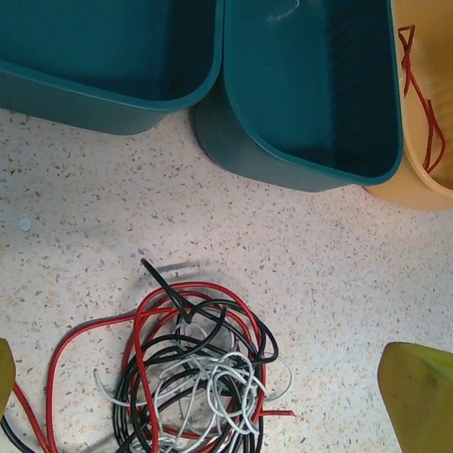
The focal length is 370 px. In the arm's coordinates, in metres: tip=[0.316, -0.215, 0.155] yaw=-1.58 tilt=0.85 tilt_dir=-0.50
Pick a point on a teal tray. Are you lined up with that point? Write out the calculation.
Teal tray: pixel (109, 66)
Where the gripper would land if it went straight down: (82, 336)
Error right in the image ≈ 0.002 m
Error up in the image ≈ 0.180 m
Image right, in the arm's axes = (cos(yaw), sin(yaw)) = (cos(-1.58), sin(-1.58)) = (-0.009, -1.000)
Image up, in the arm's axes = (-sin(yaw), cos(yaw)) = (1.000, -0.009)
Move = error right × image right + error up × image up = 0.002 × (-0.009, -1.000) + 0.180 × (1.000, -0.009) = (0.180, -0.004) m
New position = tip + move = (0.316, -0.215) + (0.180, -0.004) = (0.496, -0.219) m
Distance to move = √(0.180² + (-0.004)²) = 0.180 m
Lined up (within 0.02 m)? 0.180 ≥ 0.02, so no
